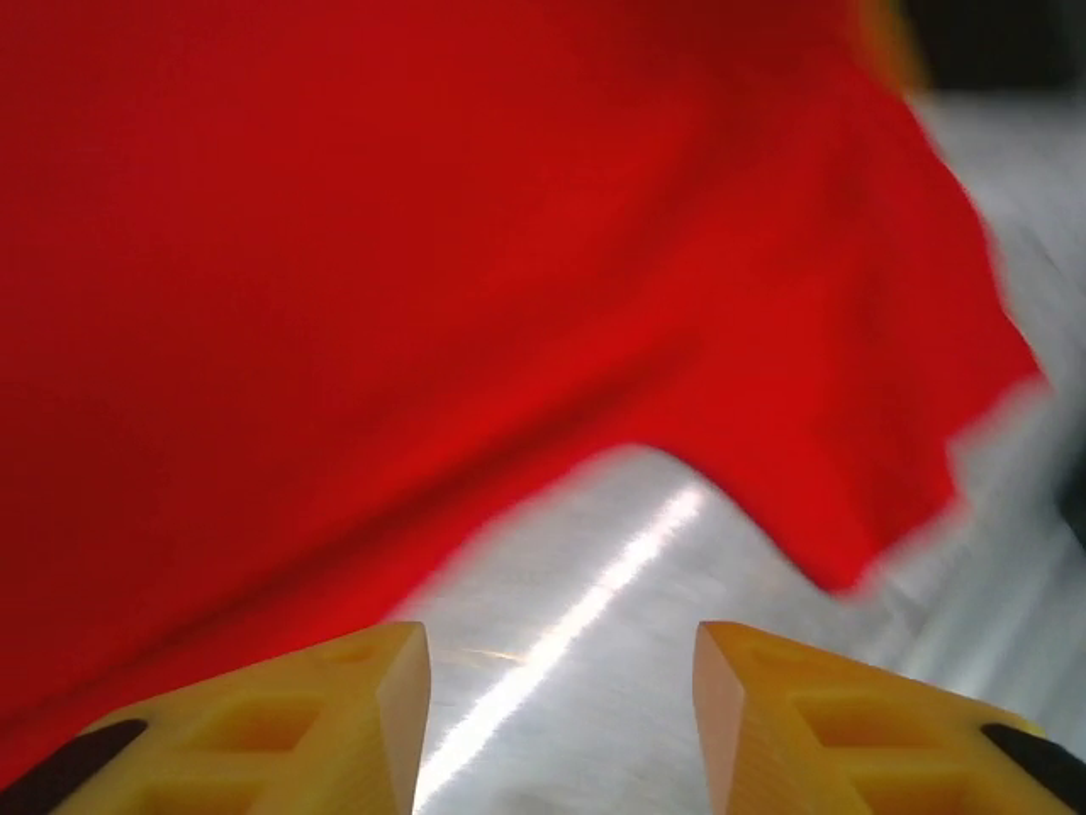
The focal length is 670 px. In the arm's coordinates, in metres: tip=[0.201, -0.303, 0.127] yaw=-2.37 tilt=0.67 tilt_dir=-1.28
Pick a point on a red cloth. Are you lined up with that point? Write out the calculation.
Red cloth: pixel (357, 264)
Going straight down, the gripper lands at: (432, 574)
Offset right in the image ≈ -0.025 m
Offset up in the image ≈ 0.090 m
Image right, in the arm's axes = (cos(yaw), sin(yaw)) = (cos(-2.37), sin(-2.37)) = (-0.717, -0.697)
Image up, in the arm's axes = (-sin(yaw), cos(yaw)) = (0.697, -0.717)
Move = offset right × image right + offset up × image up = -0.025 × (-0.717, -0.697) + 0.090 × (0.697, -0.717) = (0.081, -0.047) m
New position = tip + move = (0.201, -0.303) + (0.081, -0.047) = (0.282, -0.350) m
Length of the move = √(0.081² + (-0.047)²) = 0.094 m
Lined up (within 0.02 m)? 0.094 ≥ 0.02, so no
